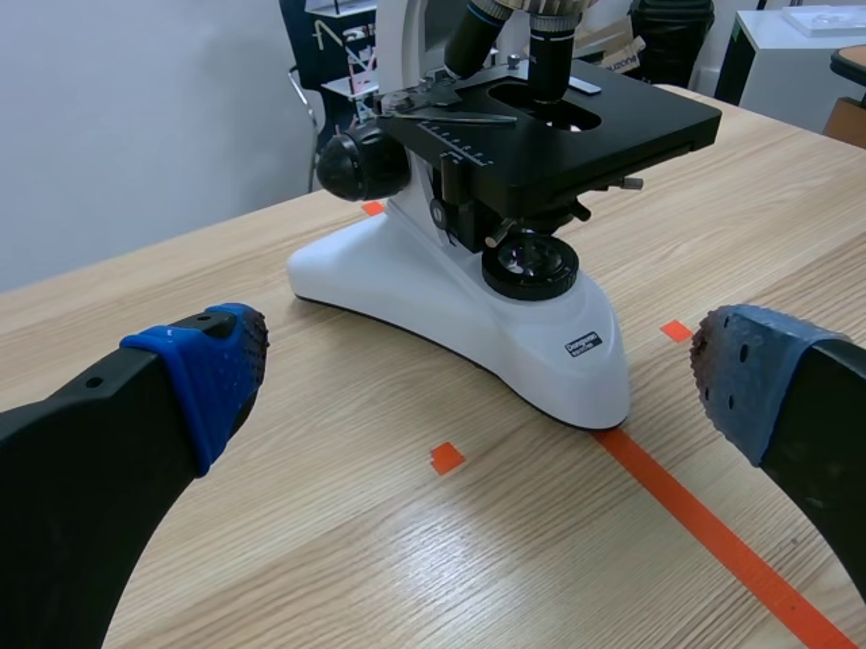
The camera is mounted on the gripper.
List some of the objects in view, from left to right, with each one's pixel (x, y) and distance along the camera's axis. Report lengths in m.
black office chair: [320, 58], 1.256 m
orange tape square: [445, 457], 0.345 m
white microscope: [487, 137], 0.265 m
orange tape square: [675, 330], 0.419 m
orange tape strip: [769, 587], 0.278 m

